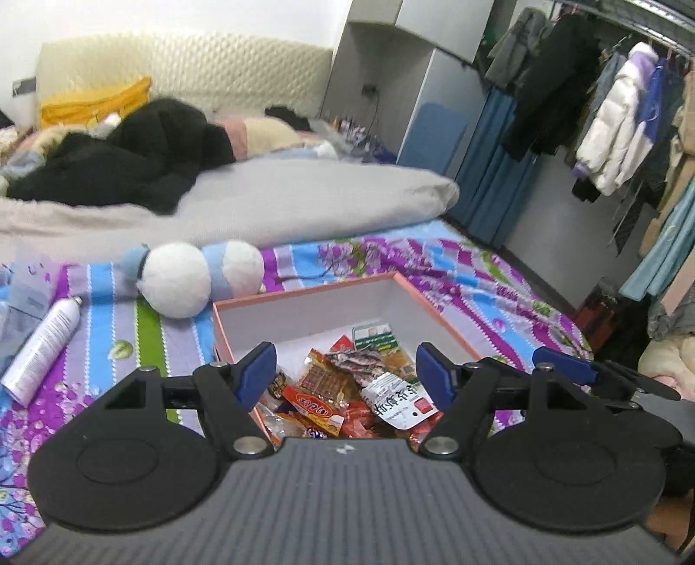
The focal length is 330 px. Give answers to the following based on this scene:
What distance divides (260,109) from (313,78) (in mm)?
431

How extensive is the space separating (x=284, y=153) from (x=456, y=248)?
0.709 m

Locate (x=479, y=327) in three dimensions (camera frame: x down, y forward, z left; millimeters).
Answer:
(123, 687, -297)

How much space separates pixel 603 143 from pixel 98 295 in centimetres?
162.8

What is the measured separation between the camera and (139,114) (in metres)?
0.707

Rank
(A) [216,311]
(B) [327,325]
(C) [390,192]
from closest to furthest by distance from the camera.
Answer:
(A) [216,311] → (B) [327,325] → (C) [390,192]

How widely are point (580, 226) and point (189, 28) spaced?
279.3 centimetres

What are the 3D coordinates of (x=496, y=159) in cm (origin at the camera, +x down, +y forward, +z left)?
(-88.1, 222.7, -114.9)

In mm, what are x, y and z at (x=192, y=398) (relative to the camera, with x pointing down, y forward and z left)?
(38, 84, 47)

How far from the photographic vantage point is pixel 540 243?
2178 millimetres

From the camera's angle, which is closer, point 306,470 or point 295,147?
point 306,470

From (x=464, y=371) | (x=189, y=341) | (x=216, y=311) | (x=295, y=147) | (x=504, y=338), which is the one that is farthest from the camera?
(x=295, y=147)

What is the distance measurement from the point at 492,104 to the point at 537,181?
0.698 m

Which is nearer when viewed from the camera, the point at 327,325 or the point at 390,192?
the point at 327,325

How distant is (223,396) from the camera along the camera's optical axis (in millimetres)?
78

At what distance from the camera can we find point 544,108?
116.5 cm

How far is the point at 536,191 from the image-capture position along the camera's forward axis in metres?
2.110

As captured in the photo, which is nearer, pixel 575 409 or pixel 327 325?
pixel 575 409

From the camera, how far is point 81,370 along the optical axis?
1.200 feet

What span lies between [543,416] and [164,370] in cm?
50.9

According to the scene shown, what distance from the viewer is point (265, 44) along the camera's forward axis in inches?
59.36

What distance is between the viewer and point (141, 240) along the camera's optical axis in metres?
0.568

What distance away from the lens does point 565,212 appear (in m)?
1.952
